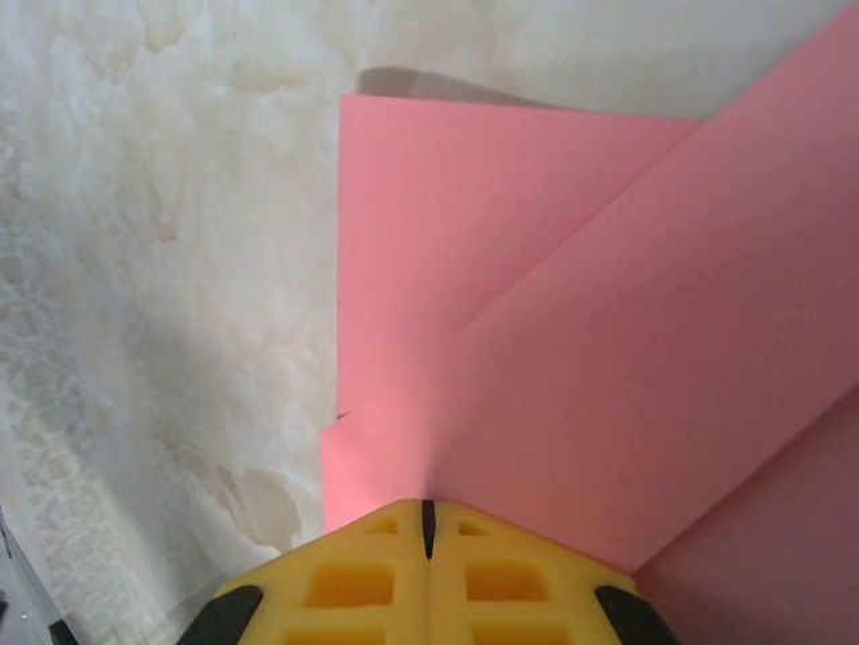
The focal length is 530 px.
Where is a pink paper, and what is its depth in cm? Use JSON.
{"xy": [681, 336], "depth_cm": 6.2}
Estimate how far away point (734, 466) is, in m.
0.061
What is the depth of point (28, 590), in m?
0.497
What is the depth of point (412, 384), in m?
0.091
